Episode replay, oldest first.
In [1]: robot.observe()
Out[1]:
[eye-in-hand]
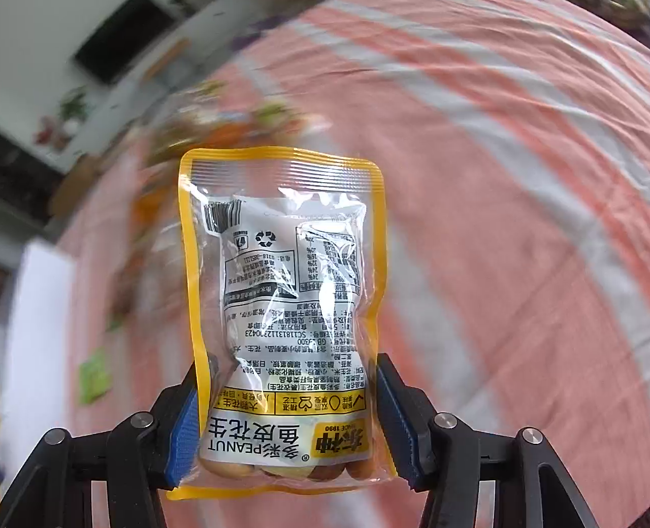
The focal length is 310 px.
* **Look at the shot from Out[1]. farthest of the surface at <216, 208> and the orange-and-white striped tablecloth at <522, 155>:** orange-and-white striped tablecloth at <522, 155>
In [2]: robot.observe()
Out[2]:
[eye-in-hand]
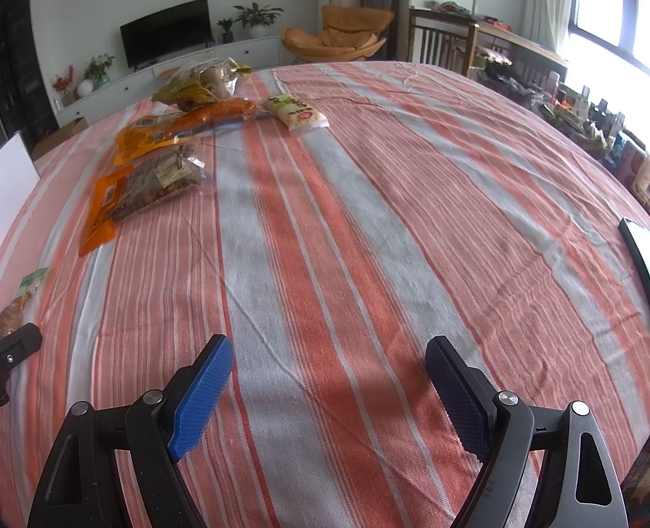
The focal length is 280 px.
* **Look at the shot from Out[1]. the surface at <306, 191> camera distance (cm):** 11.8
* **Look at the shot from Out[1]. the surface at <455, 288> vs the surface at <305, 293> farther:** surface at <455, 288>
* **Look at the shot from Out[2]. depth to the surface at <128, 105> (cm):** 185.0
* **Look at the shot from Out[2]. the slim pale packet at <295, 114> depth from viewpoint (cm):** 24.7
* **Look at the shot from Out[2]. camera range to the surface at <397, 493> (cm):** 7.8
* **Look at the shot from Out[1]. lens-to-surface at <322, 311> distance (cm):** 10.2
